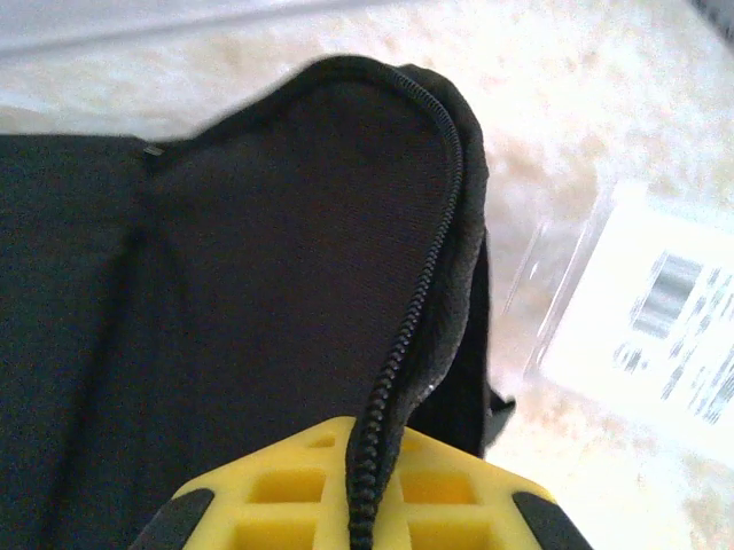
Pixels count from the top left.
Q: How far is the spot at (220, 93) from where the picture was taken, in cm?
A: Approximately 39.4 cm.
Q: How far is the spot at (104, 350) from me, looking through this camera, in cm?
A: 29.2 cm from the camera.
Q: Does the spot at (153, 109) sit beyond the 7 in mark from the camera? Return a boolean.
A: true
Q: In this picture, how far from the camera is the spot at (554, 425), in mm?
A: Looks like 321 mm.
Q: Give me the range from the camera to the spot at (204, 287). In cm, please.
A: The spot at (204, 287) sits about 27.6 cm away.
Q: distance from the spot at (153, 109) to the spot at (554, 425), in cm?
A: That's roughly 40.4 cm.
